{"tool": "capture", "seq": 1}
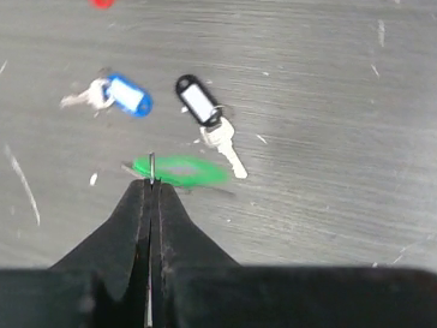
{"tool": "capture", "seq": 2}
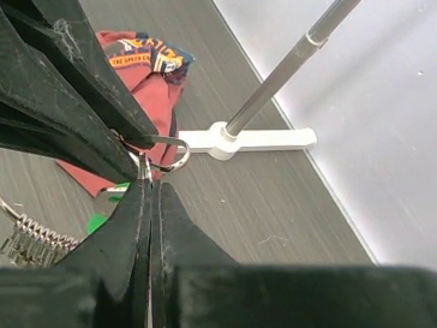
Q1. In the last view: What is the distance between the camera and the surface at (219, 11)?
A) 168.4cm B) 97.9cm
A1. B)

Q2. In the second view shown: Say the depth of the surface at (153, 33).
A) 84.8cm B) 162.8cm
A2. A)

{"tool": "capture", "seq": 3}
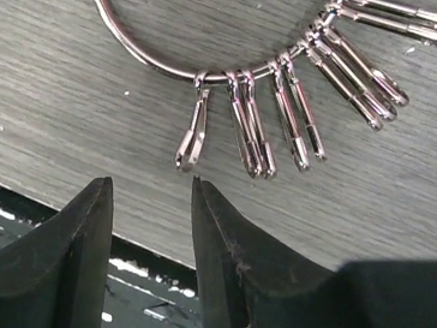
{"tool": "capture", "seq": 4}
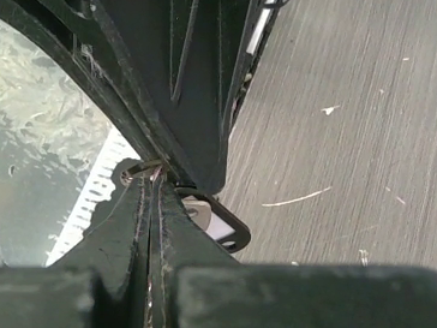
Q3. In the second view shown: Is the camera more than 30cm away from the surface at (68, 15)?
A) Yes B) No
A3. B)

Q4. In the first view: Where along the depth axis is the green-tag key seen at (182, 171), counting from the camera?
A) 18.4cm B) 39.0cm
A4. B)

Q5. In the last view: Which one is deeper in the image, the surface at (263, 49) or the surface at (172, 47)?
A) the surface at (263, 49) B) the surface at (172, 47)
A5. A)

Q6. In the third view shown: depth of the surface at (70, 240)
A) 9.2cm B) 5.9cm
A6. A)

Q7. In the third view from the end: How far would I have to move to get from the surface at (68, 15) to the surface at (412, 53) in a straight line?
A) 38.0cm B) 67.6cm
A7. B)

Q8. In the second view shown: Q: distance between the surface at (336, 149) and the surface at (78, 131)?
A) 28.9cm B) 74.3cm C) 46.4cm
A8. B)

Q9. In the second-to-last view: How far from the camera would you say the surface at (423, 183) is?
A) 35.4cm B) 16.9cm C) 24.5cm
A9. B)

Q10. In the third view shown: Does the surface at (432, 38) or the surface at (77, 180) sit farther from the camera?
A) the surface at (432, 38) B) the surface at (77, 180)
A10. B)

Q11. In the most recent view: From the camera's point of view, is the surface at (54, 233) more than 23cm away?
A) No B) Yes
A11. B)

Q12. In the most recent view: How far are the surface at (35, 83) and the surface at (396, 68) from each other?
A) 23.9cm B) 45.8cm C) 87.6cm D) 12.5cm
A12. B)

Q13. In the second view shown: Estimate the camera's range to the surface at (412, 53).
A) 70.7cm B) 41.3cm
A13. A)

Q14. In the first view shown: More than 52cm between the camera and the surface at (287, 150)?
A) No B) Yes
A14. A)

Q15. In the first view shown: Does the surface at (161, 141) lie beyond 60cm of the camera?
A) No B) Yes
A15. A)

